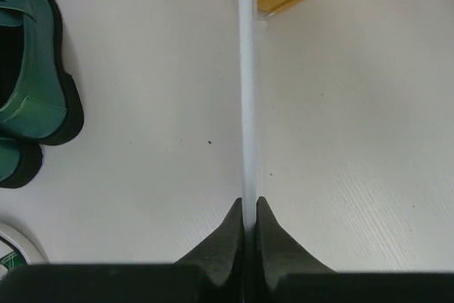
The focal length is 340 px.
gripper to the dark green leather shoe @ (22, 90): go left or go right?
left
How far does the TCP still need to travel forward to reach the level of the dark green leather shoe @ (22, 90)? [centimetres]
20.3
